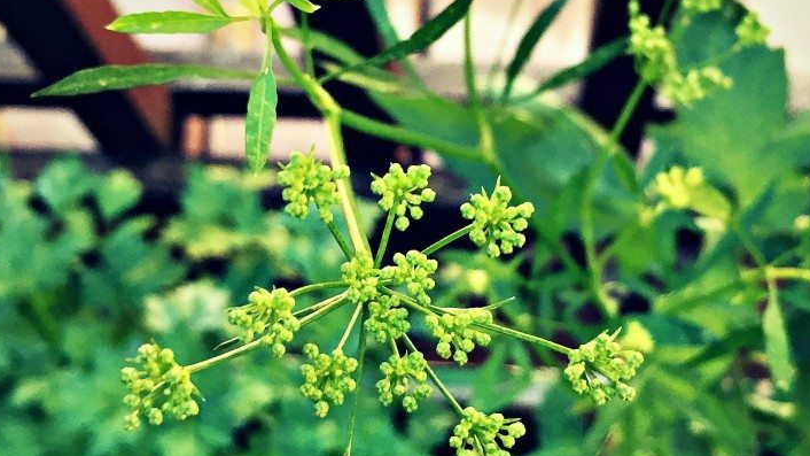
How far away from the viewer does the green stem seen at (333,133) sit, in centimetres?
16.8 centimetres

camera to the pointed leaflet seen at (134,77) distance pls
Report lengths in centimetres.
14.9 centimetres

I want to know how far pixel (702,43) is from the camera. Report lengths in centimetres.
20.5 centimetres

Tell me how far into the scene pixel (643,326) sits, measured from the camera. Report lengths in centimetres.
19.5 centimetres

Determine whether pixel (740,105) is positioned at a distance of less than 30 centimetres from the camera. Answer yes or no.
yes

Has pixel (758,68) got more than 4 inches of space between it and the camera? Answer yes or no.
yes

